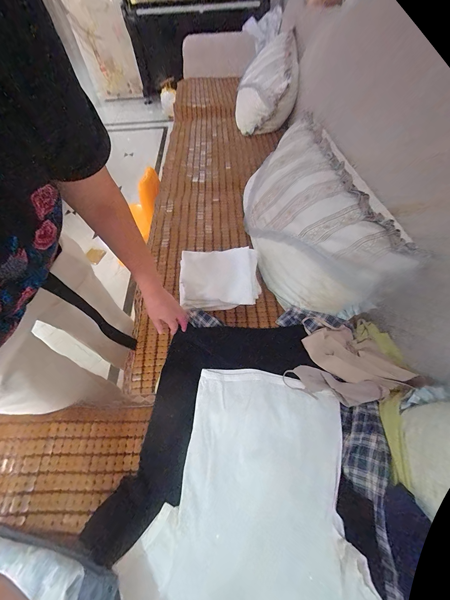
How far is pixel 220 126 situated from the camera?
1.455m

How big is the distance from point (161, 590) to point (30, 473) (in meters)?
0.352

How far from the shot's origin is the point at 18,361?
0.498 m

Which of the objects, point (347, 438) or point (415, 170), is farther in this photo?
point (415, 170)

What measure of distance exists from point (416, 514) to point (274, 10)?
2.844 meters

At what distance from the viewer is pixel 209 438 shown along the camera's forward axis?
1.759 feet

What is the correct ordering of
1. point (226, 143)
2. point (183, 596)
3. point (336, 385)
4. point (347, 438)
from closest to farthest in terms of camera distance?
point (183, 596) → point (347, 438) → point (336, 385) → point (226, 143)

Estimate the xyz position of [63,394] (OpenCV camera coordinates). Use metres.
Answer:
(-0.388, 0.226, 0.571)

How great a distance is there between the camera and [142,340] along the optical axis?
2.247 ft

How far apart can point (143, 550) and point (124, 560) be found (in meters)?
0.036

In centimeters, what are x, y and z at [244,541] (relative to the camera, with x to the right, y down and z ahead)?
(3.6, 44.8, 44.2)

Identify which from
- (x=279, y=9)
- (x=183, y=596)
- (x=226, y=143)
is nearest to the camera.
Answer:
(x=183, y=596)

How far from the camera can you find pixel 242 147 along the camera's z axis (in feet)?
4.328

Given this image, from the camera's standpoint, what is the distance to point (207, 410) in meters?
0.566

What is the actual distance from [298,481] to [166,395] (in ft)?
1.143

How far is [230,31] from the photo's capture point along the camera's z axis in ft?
6.442

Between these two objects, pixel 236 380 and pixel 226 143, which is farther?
pixel 226 143

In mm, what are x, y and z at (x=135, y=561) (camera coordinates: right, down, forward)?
(-161, 473, 432)

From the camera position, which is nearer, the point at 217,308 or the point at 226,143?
the point at 217,308

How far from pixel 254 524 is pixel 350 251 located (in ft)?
1.992

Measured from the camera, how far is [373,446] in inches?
18.34

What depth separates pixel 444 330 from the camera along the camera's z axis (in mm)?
573

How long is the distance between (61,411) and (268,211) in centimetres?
81.4
